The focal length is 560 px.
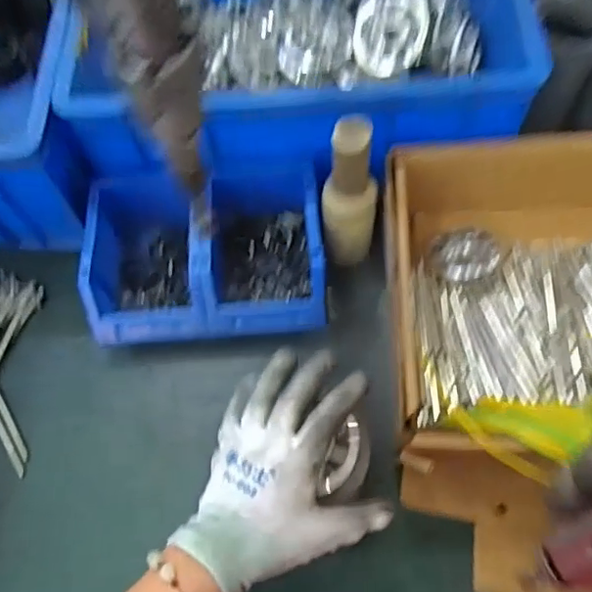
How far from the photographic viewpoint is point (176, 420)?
1.656 ft

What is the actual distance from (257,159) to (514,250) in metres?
0.261

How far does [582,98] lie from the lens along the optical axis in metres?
0.585

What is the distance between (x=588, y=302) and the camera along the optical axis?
0.498m

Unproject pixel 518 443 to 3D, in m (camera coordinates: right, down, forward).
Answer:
(0.152, 0.101, 0.374)

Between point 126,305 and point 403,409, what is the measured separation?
30.3 centimetres

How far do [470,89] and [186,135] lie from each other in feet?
0.963

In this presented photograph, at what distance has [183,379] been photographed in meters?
0.531

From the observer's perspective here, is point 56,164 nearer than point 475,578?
No

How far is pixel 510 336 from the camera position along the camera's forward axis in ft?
1.604

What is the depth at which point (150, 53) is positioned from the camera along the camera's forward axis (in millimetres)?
247

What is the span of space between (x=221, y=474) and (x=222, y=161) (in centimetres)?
30.6

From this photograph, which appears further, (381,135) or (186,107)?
(381,135)

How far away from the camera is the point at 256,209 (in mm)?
583

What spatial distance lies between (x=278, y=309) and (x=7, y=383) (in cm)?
26.6

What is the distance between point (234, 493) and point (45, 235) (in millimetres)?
358

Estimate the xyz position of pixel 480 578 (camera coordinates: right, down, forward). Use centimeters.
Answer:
(14.4, 22.1, 41.6)

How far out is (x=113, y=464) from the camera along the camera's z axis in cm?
47.9

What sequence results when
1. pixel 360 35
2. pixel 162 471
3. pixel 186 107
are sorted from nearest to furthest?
pixel 186 107, pixel 162 471, pixel 360 35

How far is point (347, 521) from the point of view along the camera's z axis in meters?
0.358

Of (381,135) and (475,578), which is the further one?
(381,135)

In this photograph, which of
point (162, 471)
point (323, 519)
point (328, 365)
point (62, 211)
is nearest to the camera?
point (323, 519)

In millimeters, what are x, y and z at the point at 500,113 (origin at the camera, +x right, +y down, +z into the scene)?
(174, -152, 499)
